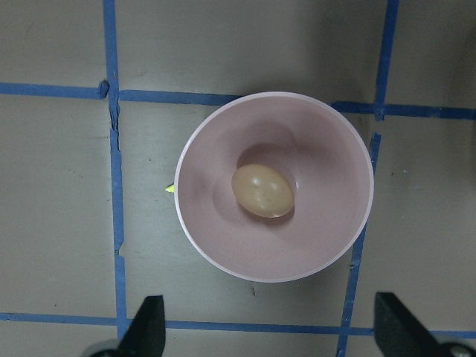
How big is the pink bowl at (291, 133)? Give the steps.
Actual span ≈ 14.7 cm
Edges: (175, 187), (372, 187)
Apparent span = 372 − 175 = 197 px
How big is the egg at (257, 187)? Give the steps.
Actual span ≈ 5.8 cm
Edges: (233, 175), (293, 206)
Apparent span = √((293 − 233)² + (206 − 175)²) = 68 px
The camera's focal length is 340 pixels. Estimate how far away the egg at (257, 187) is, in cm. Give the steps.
Distance from the camera = focal length × actual span ÷ apparent span = 340 × 5.8 ÷ 68 = 29.0 cm
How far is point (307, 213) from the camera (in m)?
0.309
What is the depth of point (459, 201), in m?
0.334
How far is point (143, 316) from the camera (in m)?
0.127
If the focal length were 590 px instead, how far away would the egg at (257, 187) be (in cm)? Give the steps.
Distance from the camera = focal length × actual span ÷ apparent span = 590 × 5.8 ÷ 68 = 50.3 cm
